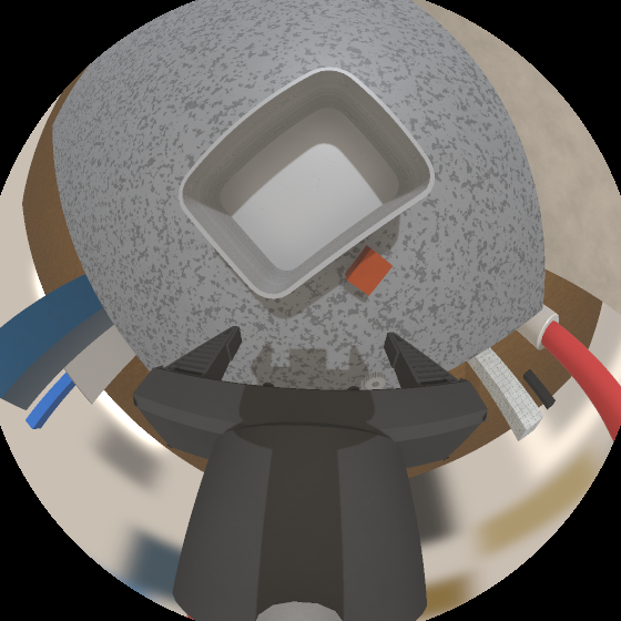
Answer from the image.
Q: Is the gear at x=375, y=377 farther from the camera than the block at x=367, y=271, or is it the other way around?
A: the gear
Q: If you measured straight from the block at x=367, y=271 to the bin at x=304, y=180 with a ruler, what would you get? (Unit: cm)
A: roughly 11.4cm
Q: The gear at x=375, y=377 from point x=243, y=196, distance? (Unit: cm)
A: roughly 29.0cm
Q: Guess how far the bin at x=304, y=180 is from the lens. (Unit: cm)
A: roughly 18.0cm
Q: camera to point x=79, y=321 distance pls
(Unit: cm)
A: roughly 46.5cm
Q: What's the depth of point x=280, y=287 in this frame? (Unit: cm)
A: roughly 17.4cm
